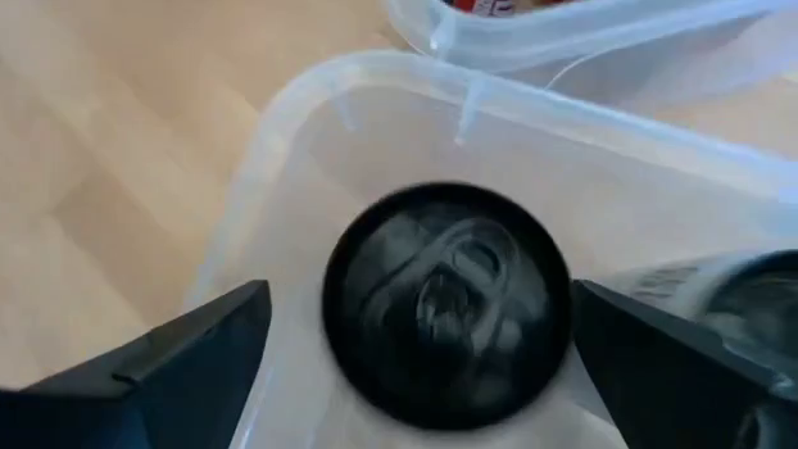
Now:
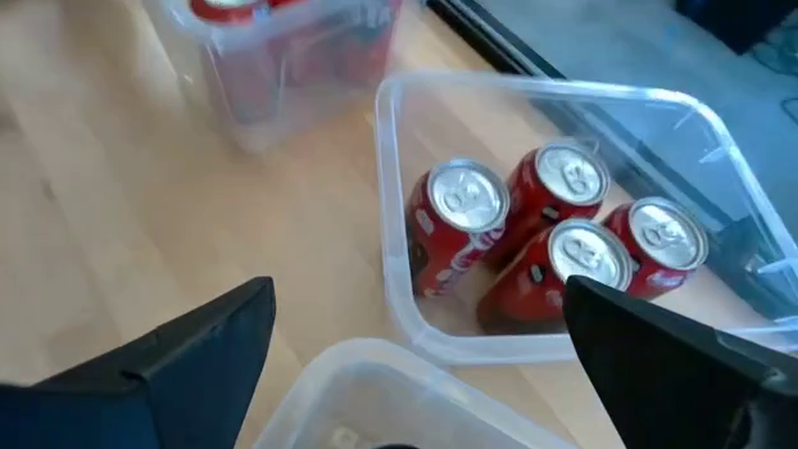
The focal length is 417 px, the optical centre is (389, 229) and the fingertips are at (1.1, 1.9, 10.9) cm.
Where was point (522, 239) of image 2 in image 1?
out of view
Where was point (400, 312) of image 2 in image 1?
[399, 4]
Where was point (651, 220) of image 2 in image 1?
out of view
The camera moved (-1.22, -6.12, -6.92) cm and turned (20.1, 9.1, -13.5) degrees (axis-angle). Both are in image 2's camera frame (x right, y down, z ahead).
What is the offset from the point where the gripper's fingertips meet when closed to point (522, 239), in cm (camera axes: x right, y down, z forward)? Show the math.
Same point in image 1: out of view, so can't triangulate
Depth by eye ≈ 31.0 cm
Right of the camera = (x - centre x) * depth / focal length = (522 - 389) * 31.0 / 417 = 9.9 cm
Down from the camera = (y - centre y) * depth / focal length = (239 - 229) * 31.0 / 417 = 0.7 cm
From the fingertips = (right, down, depth) - fingertips = (9.9, 0.7, 31.0) - (1.1, 1.9, 10.9) = (8.8, -1.2, 20.1) cm
Between the fingers? no
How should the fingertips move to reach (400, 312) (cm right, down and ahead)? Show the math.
Same point in image 1: (399, 4)
Lens distortion: small
With the camera's turn undone = (399, 4) rotated by (-20.1, -9.1, 13.5) degrees = (366, 168)
Shift in y = 168 - 312 = -144 px
Pixels from centre = 168 - 229 = -61 px
Depth = (focal length * move down - pixels from centre * move ahead) / shift = (417 * (-6.12) - (-61) * (-6.92)) / (-144) = (-2552.04 - 422.12) / (-144) = -2974.16 / (-144) = 20.7 cm
Right of the camera = (x - centre x) * depth / focal length = (400 - 389) * 20.7 / 417 = 0.5 cm
Down from the camera = (y - centre y) * depth / focal length = (312 - 229) * 20.7 / 417 = 4.1 cm
From the fingertips = (right, down, depth) - fingertips = (0.5, 4.1, 20.7) - (1.1, 1.9, 10.9) = (-0.6, 2.2, 9.8) cm
Between the fingers? no
